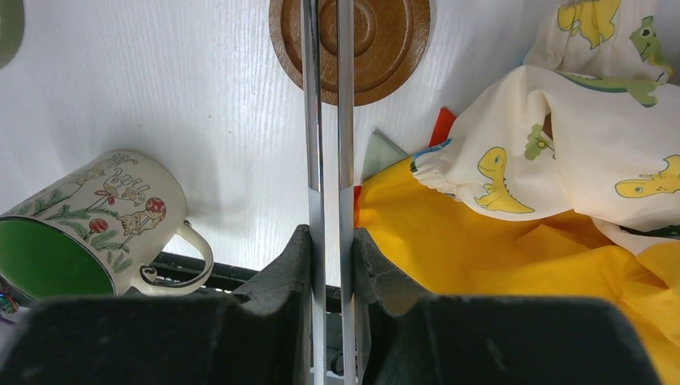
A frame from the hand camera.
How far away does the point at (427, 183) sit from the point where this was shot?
24.2 cm
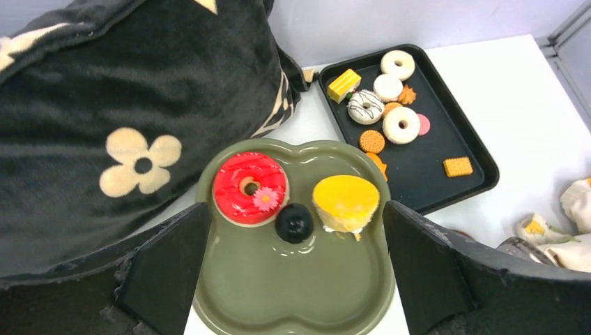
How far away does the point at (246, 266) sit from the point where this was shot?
26.4 cm
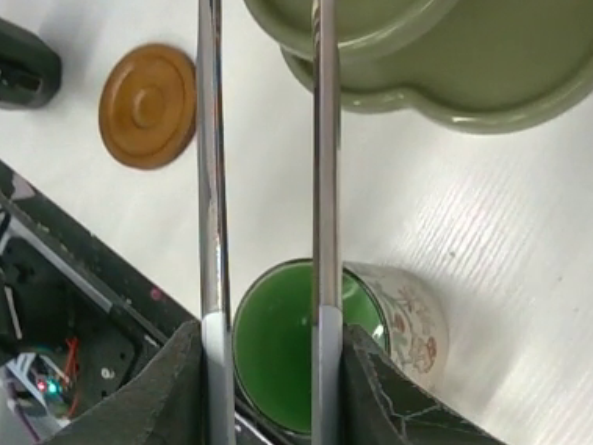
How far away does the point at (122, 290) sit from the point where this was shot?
59.8 cm
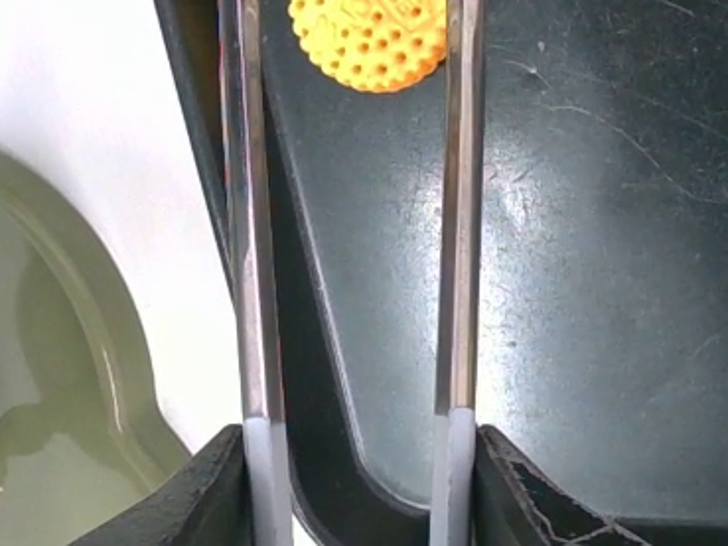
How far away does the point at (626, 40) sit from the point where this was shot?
21.0 cm
